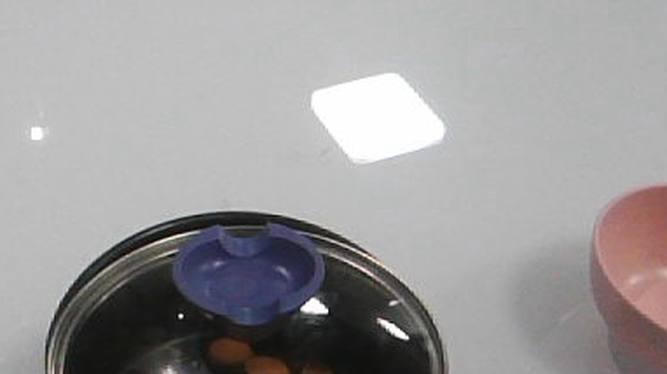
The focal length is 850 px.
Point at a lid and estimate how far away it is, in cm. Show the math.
Location: (247, 371)
Edges: (48, 367), (444, 367)
Size in pixels = 444 - 48 = 396 px
True size ~ 17.0 cm
Distance = focal length * true size / size in pixels = 850 * 17.0 / 396 = 36.5 cm
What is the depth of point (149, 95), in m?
0.654
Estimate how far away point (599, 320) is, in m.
0.502
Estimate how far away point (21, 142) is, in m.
0.608
